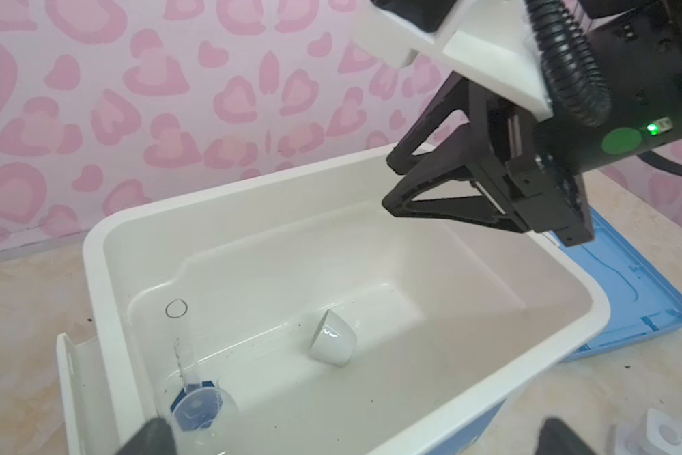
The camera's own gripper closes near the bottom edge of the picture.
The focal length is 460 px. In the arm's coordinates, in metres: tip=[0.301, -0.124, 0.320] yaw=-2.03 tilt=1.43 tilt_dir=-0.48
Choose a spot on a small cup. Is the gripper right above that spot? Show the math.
Small cup: at (333, 346)
Where the gripper would land: below the picture
Offset right in the picture ≈ 0.025 m
Offset up in the picture ≈ 0.242 m
Picture right, in the arm's axes = (cos(yaw), sin(yaw)) = (cos(-2.03), sin(-2.03)) = (-0.443, -0.896)
Picture up, in the arm's axes = (-sin(yaw), cos(yaw)) = (0.896, -0.443)
Move = offset right * picture right + offset up * picture up = 0.025 * (-0.443, -0.896) + 0.242 * (0.896, -0.443) = (0.206, -0.130) m
Goal = tip + move = (0.301, -0.124) + (0.206, -0.130) = (0.507, -0.254) m
Length of the move = sqrt(0.206^2 + (-0.130)^2) = 0.244 m
Lined up (within 0.02 m)? 0.244 >= 0.02, so no
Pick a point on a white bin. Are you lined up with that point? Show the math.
White bin: at (470, 307)
Where the gripper would land: below the picture
Offset right in the picture ≈ 0.154 m
Offset up in the picture ≈ 0.253 m
Picture right, in the arm's axes = (cos(yaw), sin(yaw)) = (cos(-2.03), sin(-2.03)) = (-0.443, -0.896)
Picture up, in the arm's axes = (-sin(yaw), cos(yaw)) = (0.896, -0.443)
Move = offset right * picture right + offset up * picture up = 0.154 * (-0.443, -0.896) + 0.253 * (0.896, -0.443) = (0.158, -0.250) m
Goal = tip + move = (0.301, -0.124) + (0.158, -0.250) = (0.459, -0.374) m
Length of the move = sqrt(0.158^2 + (-0.250)^2) = 0.296 m
Lined up (within 0.02 m)? 0.296 >= 0.02, so no
